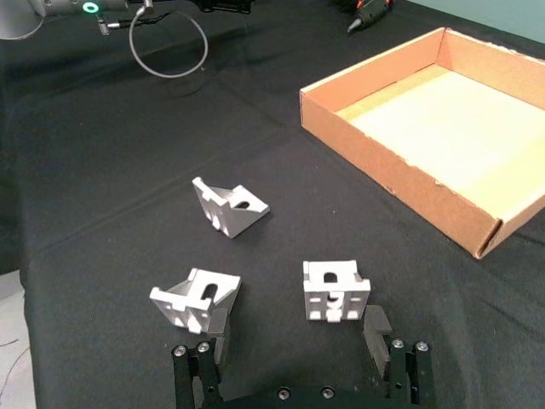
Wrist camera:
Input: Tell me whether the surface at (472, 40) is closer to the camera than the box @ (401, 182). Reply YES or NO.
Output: NO
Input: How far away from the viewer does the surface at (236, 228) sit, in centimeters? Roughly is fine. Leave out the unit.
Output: 25
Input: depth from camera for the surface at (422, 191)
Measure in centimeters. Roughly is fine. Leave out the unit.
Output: 24
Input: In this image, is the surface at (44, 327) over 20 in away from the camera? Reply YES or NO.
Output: NO
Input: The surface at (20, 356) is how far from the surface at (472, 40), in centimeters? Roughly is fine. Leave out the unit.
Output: 126
